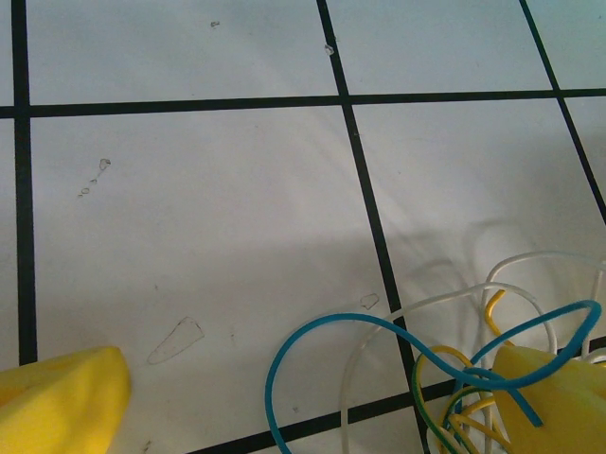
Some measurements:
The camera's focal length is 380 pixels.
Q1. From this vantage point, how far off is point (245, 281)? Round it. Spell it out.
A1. four inches

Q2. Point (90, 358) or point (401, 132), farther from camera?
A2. point (401, 132)

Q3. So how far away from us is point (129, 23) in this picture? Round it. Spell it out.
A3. five inches

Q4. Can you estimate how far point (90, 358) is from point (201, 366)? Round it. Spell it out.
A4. one inch

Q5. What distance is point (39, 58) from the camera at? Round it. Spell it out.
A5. four inches

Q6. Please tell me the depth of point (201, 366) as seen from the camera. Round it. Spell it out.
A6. four inches

